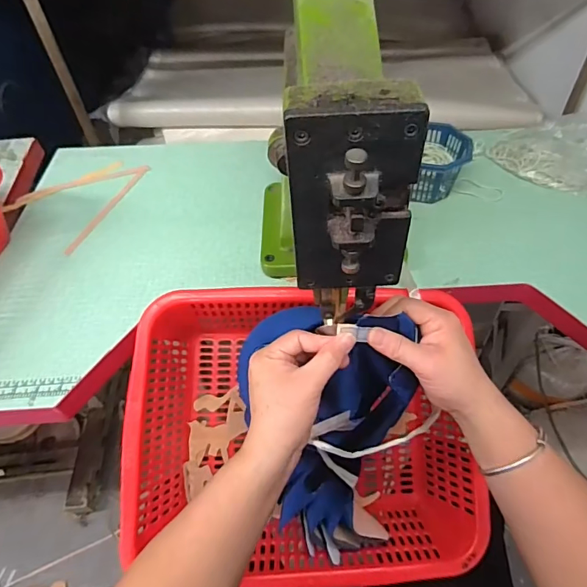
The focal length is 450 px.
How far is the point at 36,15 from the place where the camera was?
1.135m

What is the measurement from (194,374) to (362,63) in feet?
1.675

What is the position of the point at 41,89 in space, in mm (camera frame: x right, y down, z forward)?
(-831, -685, 1501)

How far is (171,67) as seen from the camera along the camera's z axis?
1.829 m

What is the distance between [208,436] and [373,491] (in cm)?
24.8

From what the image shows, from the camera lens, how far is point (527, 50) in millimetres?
1580

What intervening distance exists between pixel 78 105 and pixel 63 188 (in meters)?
0.702

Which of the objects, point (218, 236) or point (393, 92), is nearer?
point (393, 92)

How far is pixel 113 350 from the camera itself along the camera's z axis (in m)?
0.569

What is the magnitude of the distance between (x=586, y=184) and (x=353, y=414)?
568 mm

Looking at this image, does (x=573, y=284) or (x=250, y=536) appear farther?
(x=573, y=284)

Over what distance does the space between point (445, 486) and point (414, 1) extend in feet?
7.262

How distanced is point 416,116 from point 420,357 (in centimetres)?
20.8

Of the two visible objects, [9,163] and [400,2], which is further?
[400,2]

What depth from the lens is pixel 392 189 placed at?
263mm

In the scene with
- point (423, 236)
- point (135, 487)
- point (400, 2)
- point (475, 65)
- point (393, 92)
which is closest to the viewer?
point (393, 92)

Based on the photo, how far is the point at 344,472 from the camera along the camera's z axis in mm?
496

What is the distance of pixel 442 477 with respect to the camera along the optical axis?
621 mm

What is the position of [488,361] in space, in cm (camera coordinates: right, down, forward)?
(51.9, 17.5, 116.7)

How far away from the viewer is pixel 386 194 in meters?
0.266

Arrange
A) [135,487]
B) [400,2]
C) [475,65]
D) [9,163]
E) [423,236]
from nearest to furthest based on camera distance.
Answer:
[135,487]
[423,236]
[9,163]
[475,65]
[400,2]

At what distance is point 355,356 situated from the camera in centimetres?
40.7

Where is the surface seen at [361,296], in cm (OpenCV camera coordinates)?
(5.5, 0.1, 35.1)
